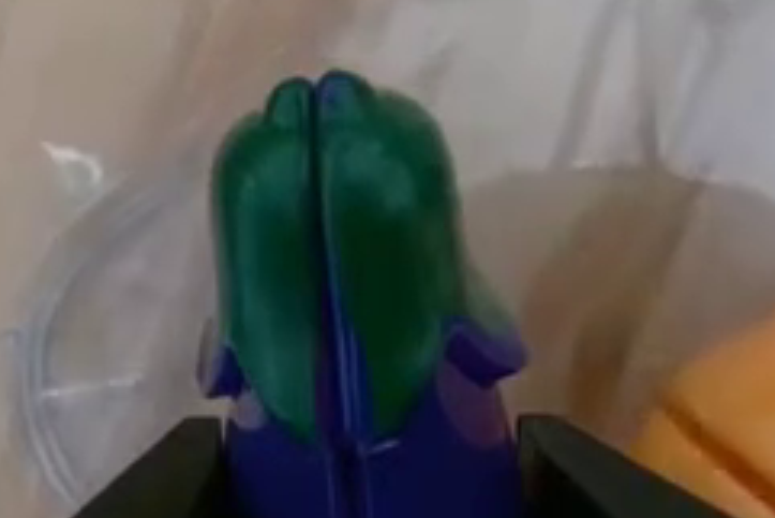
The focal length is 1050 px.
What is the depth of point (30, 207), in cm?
14.3
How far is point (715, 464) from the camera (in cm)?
9.5
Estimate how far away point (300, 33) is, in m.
0.133
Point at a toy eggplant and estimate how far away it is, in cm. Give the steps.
Position in the image: (361, 355)
Opposite edges: (233, 470), (516, 458)
Span in pixels = sqrt((516 - 233)**2 + (470 - 458)**2) = 283 px
True span ~ 2.3 cm
Distance from the camera = focal length * true span / span in pixels = 1050 * 2.3 / 283 = 8.5 cm
